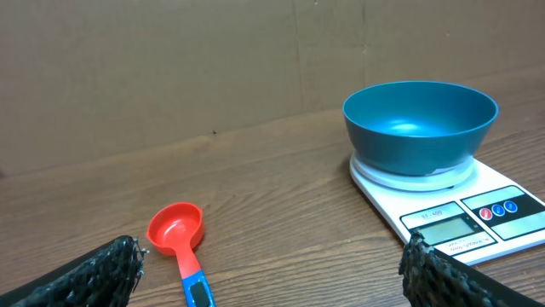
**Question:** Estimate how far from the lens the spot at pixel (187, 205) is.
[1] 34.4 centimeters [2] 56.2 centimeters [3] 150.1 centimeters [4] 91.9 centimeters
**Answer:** [1] 34.4 centimeters

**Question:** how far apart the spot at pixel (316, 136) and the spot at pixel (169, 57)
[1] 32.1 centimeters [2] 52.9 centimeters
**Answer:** [1] 32.1 centimeters

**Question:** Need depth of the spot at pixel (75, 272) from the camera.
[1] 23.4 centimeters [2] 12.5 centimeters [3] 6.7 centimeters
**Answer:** [3] 6.7 centimeters

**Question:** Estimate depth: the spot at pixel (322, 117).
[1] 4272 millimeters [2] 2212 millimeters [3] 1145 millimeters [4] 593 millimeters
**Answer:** [4] 593 millimeters

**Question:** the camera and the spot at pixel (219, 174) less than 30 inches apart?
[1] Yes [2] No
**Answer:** [1] Yes

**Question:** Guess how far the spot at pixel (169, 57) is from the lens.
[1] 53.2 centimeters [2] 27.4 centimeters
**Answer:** [1] 53.2 centimeters

